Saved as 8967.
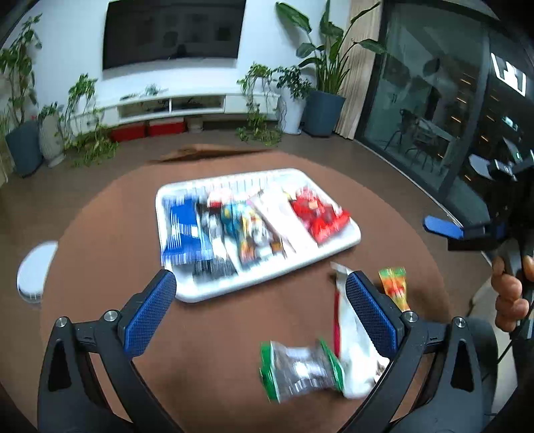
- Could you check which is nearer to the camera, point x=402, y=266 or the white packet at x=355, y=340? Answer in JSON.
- {"answer": "white packet at x=355, y=340"}
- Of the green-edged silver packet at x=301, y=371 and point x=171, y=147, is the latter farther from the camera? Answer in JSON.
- {"answer": true}
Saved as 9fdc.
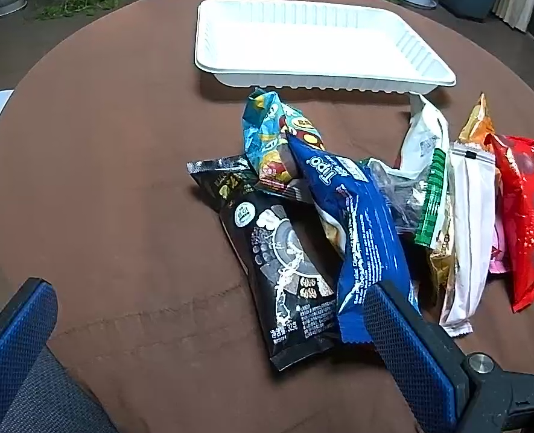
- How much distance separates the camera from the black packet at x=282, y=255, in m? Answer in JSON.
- {"answer_m": 0.239}
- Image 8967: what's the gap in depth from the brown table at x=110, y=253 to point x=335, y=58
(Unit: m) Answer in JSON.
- {"answer_m": 1.505}
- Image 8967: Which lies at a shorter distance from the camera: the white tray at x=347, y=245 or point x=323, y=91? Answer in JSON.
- {"answer": "white tray at x=347, y=245"}
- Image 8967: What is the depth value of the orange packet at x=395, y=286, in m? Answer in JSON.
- {"answer_m": 0.249}
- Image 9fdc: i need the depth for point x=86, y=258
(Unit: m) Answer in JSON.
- {"answer_m": 0.249}
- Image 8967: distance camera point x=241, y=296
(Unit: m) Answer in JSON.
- {"answer_m": 0.244}
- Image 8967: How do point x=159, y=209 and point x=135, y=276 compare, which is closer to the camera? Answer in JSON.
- {"answer": "point x=135, y=276"}
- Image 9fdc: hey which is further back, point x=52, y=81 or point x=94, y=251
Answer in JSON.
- {"answer": "point x=52, y=81"}
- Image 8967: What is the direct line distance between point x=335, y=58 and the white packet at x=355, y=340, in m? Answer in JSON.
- {"answer_m": 2.591}
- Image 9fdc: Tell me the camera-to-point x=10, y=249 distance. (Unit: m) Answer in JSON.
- {"answer_m": 0.244}
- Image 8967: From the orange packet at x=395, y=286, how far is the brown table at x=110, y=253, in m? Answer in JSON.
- {"answer_m": 0.440}
